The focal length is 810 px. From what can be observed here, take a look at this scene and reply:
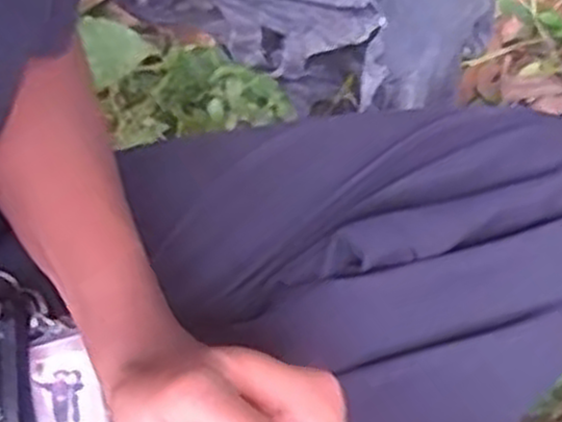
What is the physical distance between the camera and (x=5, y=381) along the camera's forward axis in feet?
1.314

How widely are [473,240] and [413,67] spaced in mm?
217

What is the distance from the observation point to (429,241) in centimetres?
37.3

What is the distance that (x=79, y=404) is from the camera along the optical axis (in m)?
0.401

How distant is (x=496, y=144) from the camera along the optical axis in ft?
1.330

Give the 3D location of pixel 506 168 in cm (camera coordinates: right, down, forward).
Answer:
(11.1, -2.1, 39.1)

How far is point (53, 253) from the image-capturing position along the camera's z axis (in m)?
0.372

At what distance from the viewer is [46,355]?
0.411 m

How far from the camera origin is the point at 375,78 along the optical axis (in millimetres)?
562

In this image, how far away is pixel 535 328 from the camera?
0.389m

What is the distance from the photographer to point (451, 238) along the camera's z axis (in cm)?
37.5

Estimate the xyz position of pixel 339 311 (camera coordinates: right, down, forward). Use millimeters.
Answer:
(28, 47, 379)

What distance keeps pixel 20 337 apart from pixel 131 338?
0.343ft

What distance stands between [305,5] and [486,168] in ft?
0.802

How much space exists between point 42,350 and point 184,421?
0.154 metres

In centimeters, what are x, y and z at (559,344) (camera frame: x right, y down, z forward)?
(14.2, 6.8, 39.8)
